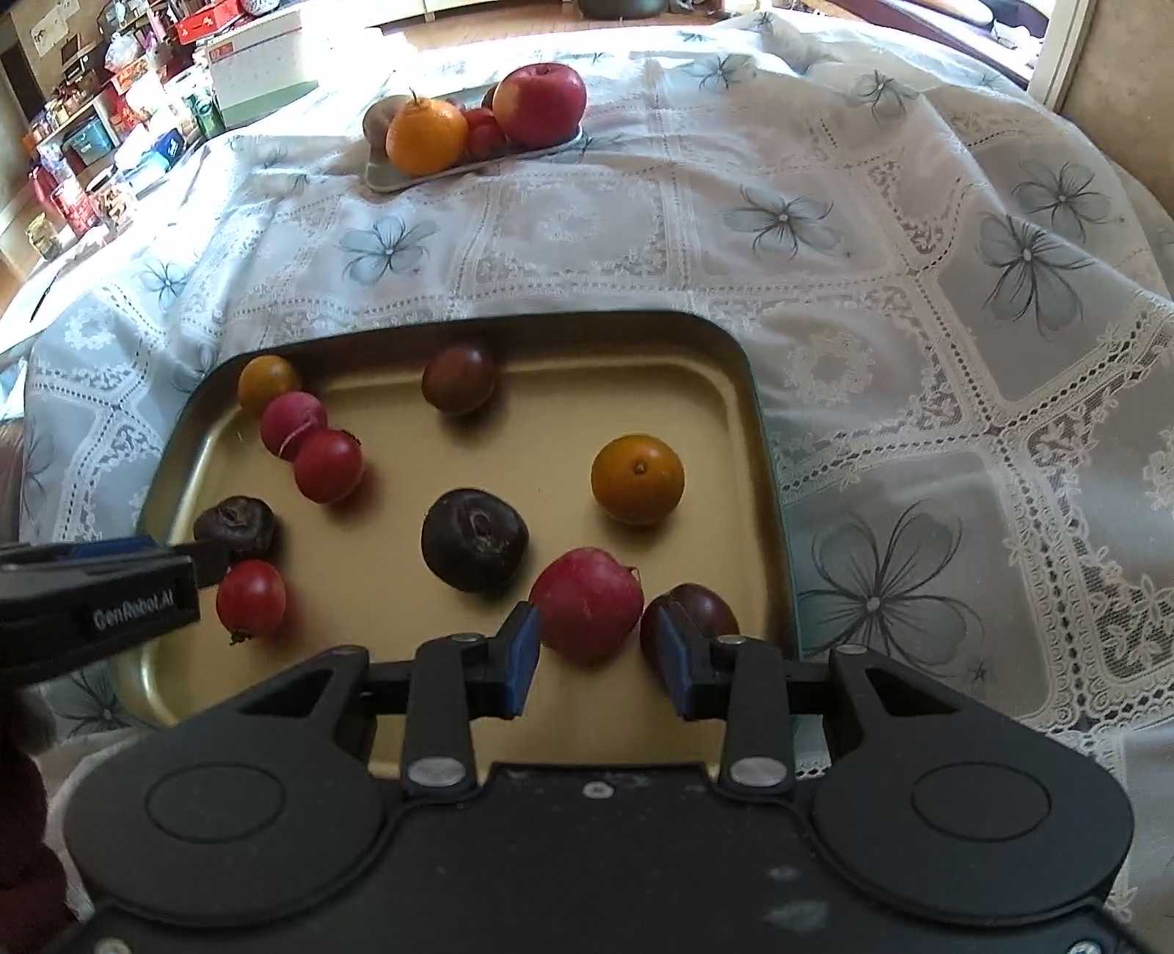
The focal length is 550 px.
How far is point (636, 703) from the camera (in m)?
0.204
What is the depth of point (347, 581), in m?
0.234
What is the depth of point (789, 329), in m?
0.272
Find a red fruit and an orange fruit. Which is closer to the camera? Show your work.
Red fruit: at (585, 613), depth ≈ 18.8 cm
Orange fruit: at (637, 479), depth ≈ 21.2 cm
Compare the depths: 18.8 < 21.2
Closer: red fruit
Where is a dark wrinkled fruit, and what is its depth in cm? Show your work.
Location: (475, 541)
Edges: (424, 518), (522, 564)
Apparent size = √((522 - 424)² + (564 - 518)²) = 108 px
Real size ≈ 4.4 cm
Distance from the camera = focal length · real size / apparent size = 550 · 4.4 / 108 = 22.4 cm
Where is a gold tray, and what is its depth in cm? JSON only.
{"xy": [742, 412], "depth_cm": 25.3}
